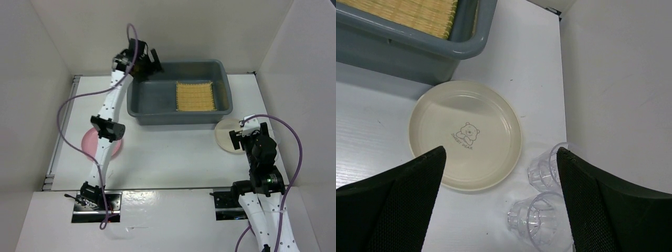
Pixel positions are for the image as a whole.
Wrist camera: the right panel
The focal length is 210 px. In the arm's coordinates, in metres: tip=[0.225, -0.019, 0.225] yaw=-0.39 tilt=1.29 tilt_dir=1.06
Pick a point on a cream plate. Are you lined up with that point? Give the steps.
Cream plate: pixel (467, 136)
Where the gripper would land if lowered vertically: (454, 183)
Error right in the picture ≈ 0.016 m
Error up in the picture ≈ 0.082 m
Picture right, in the arm's axes = (cos(yaw), sin(yaw)) = (cos(-0.39), sin(-0.39)) = (0.925, -0.380)
Picture up, in the arm's axes = (-sin(yaw), cos(yaw)) = (0.380, 0.925)
Move = error right × picture right + error up × picture up = 0.016 × (0.925, -0.380) + 0.082 × (0.380, 0.925) = (0.046, 0.070) m
New position = tip + move = (0.225, -0.019) + (0.046, 0.070) = (0.271, 0.051) m
Length of the move = √(0.046² + 0.070²) = 0.084 m
Lined up (within 0.02 m)? 0.084 ≥ 0.02, so no
